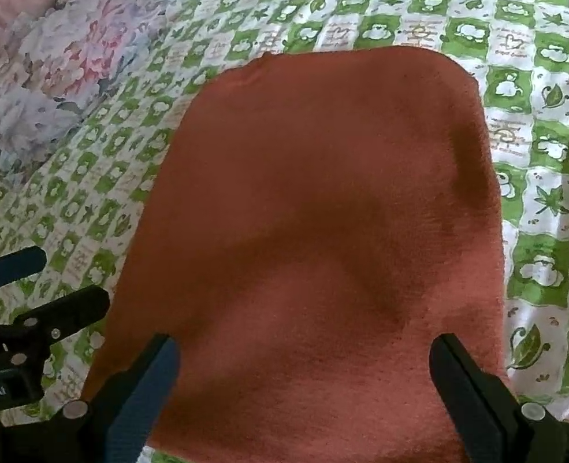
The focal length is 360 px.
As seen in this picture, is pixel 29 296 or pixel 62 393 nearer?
pixel 62 393

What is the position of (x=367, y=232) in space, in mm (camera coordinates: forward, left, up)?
(160, -38, 0)

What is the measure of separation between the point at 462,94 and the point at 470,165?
2.27 inches

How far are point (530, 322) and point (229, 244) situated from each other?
0.556 feet

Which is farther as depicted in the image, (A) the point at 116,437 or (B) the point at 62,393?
(B) the point at 62,393

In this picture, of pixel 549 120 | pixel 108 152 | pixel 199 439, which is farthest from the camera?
pixel 108 152

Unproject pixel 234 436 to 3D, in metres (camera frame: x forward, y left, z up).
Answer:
(0.140, 0.024, -0.093)

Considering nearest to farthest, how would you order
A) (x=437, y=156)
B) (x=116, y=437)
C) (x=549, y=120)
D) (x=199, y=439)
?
(x=116, y=437) → (x=199, y=439) → (x=437, y=156) → (x=549, y=120)

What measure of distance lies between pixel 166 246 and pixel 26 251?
108 mm

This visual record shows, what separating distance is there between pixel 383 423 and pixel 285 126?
0.181m

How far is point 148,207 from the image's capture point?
0.774 feet

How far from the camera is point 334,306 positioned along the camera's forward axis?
0.485 feet

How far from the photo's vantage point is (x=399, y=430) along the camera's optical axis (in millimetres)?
120

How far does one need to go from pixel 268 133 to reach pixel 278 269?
0.099 m

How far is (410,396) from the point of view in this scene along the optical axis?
122 millimetres

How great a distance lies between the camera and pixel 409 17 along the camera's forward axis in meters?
0.264

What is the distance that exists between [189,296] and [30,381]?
0.316 feet

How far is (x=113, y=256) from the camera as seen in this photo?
0.287m

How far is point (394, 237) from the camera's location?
6.02 inches

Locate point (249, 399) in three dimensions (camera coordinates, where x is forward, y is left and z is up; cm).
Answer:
(14.5, 1.6, -7.5)

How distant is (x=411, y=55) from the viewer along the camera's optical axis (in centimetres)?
21.4

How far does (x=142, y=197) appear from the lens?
0.312 metres

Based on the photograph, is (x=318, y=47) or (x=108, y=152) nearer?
(x=318, y=47)
